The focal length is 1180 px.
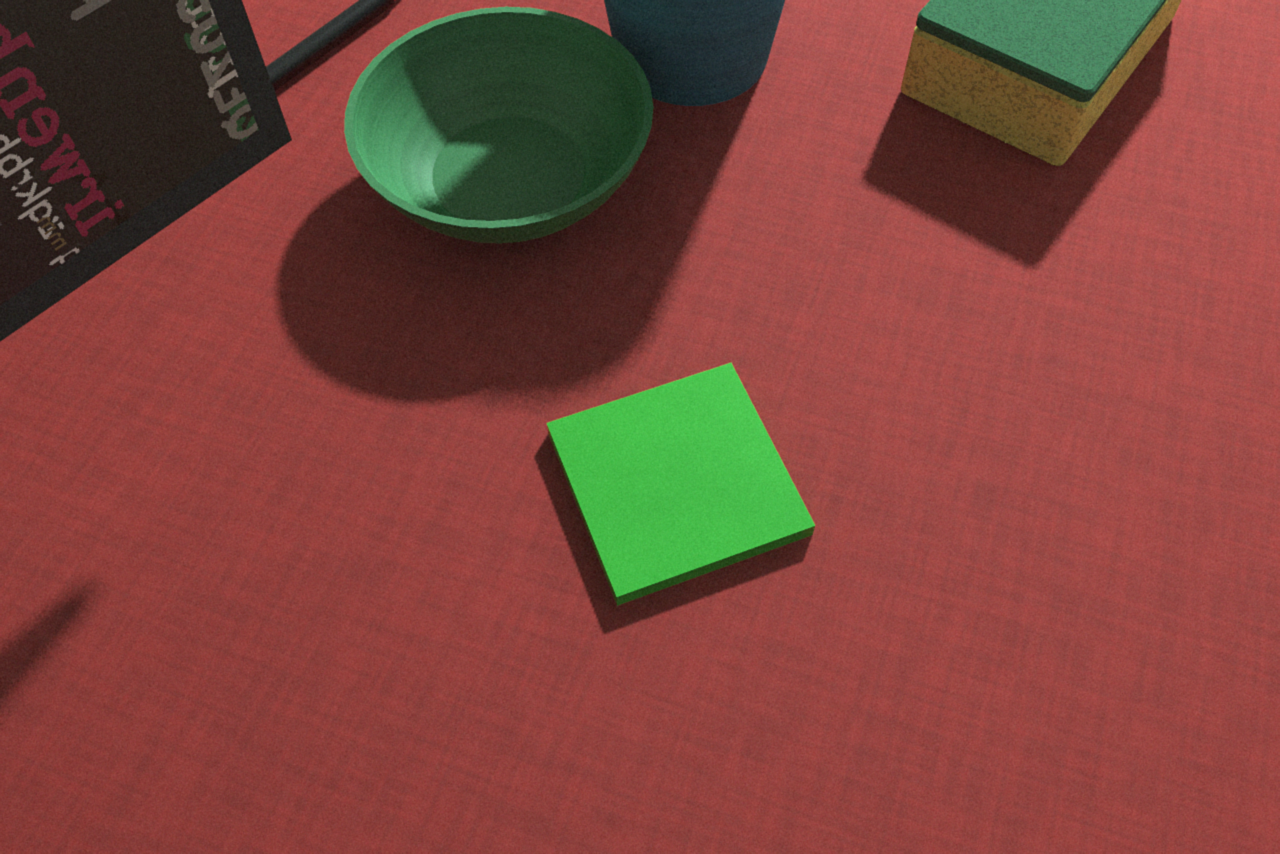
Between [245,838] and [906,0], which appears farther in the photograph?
[906,0]

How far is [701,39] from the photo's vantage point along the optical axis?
1.431 ft

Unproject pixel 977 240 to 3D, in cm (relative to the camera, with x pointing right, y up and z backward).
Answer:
(12.4, 6.9, -43.4)

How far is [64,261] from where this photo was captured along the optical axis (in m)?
0.314

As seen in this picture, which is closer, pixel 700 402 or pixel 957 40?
pixel 700 402

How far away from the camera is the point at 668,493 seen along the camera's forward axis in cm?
37.3

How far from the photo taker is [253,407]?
1.308ft

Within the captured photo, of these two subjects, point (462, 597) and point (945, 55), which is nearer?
point (462, 597)

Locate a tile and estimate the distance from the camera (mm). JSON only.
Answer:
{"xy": [677, 482], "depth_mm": 375}

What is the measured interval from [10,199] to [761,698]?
0.789 feet

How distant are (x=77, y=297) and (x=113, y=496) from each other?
87 mm

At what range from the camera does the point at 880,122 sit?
46.6cm

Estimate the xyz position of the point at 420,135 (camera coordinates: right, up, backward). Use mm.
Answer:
(-84, 112, -451)

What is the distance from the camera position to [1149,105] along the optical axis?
46.9 centimetres

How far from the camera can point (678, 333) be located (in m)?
0.413

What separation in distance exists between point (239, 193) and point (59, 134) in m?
0.159

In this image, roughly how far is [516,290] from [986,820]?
23.3cm

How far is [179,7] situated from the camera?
0.296 metres
